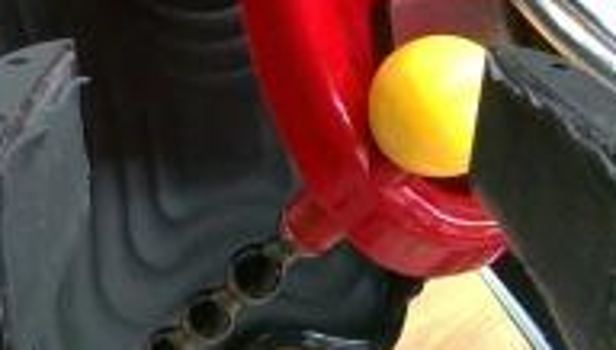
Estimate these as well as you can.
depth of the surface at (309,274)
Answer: Depth: 0.438 m.
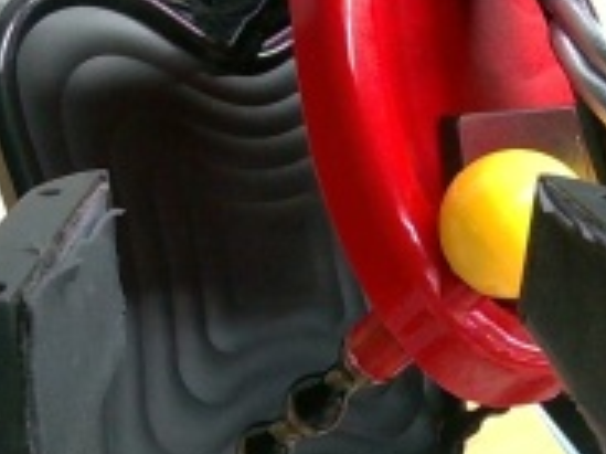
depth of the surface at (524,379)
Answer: Depth: 0.179 m.
